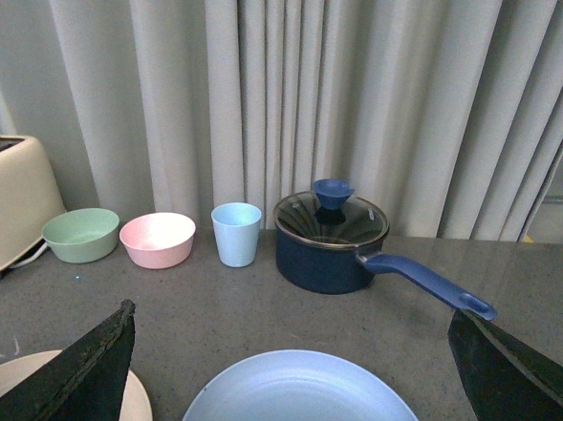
Which way should the gripper move sideways to bump into the long handle, left or right, from the camera's view?
(a) left
(b) right
(b)
Imagine wiping the image blank with a sideways stroke beginning at the right border. Does the long handle vanish ahead of the centre point?
(a) no
(b) yes
(b)
